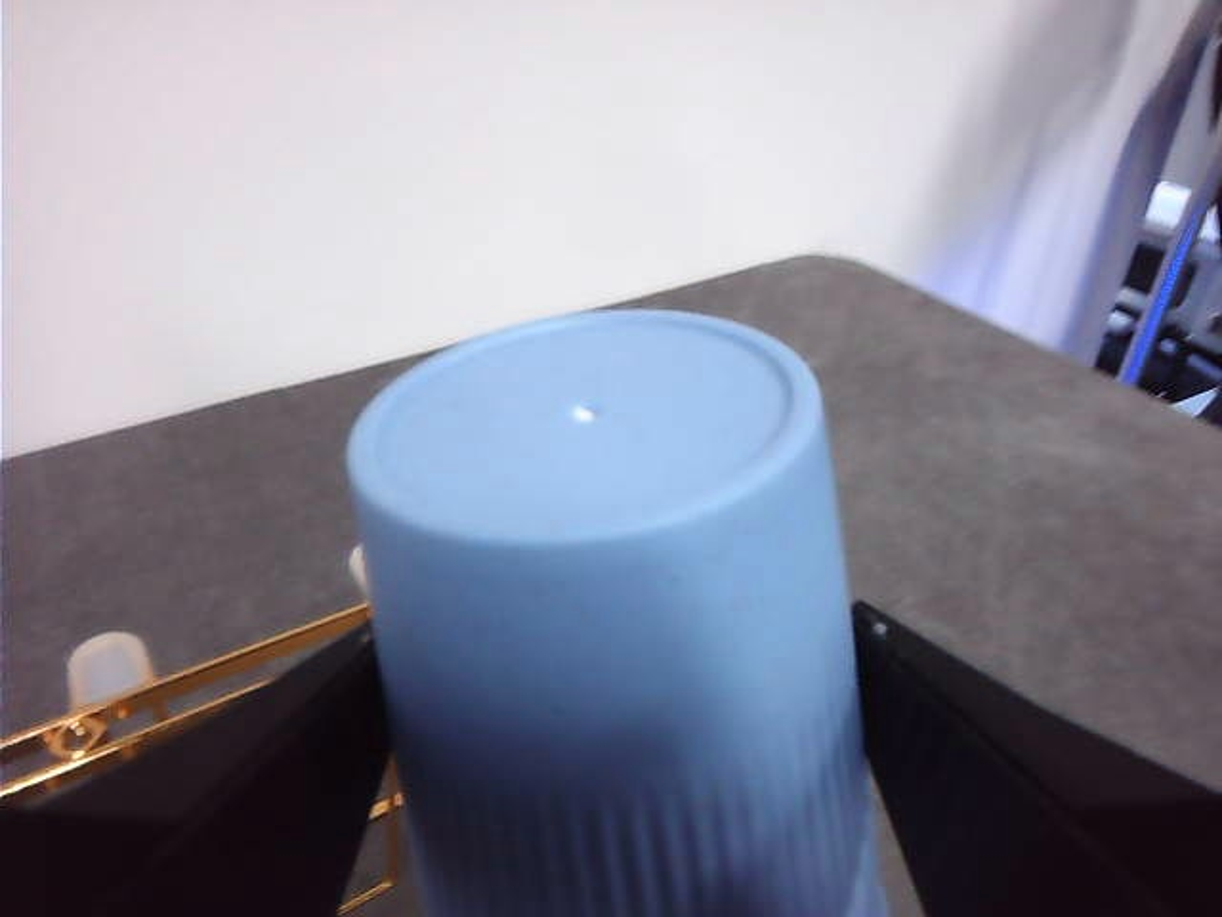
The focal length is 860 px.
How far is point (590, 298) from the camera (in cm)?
75.0
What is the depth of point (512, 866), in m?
0.097
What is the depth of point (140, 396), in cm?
58.2
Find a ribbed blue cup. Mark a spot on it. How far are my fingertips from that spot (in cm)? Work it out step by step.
Where the fingertips would meet: pixel (624, 635), depth ≈ 13.3 cm
Ribbed blue cup: pixel (596, 491), depth ≈ 9.1 cm
Forward = object depth − fingertip depth = 9.1 − 13.3 = -4.2 cm
Right of the fingertips ≈ -0.3 cm
Down from the fingertips ≈ -2.4 cm
Distance = √(forward² + right² + down²) = √((-4.2)² + (-0.3)² + (-2.4)²) = 4.8 cm
